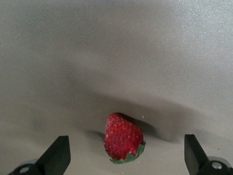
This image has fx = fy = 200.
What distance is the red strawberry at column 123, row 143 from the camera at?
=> 134 mm.
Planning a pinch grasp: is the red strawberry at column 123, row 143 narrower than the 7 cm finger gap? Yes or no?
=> Yes.
